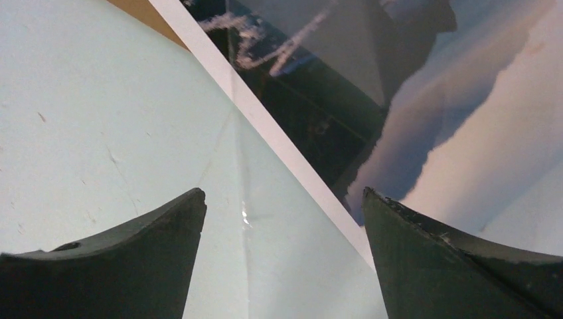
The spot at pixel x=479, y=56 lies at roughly 0.25 m from the camera.
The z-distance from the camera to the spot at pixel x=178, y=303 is 0.11 m.
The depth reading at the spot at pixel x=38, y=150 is 0.21 m.
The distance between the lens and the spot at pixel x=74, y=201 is 0.22 m.
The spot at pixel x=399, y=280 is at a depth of 0.10 m.
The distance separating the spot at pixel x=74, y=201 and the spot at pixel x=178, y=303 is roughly 0.16 m.
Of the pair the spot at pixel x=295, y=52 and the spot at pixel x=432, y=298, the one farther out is the spot at pixel x=295, y=52.
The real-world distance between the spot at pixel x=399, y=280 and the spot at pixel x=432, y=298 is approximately 0.02 m.
